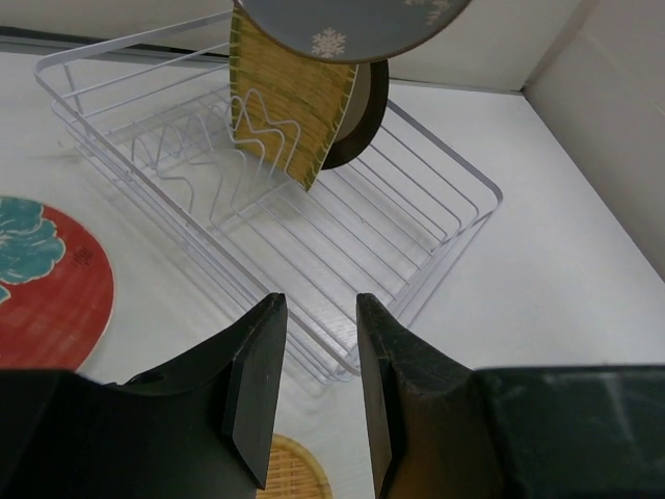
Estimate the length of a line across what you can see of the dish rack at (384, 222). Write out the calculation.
Physical size ≈ 45.6 cm
Opposite edges: (101, 42), (426, 300)
Size in the image = √((426 − 101)² + (300 − 42)²) = 415 px
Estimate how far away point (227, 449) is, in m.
0.073
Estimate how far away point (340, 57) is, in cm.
29.5
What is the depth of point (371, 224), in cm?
54.2
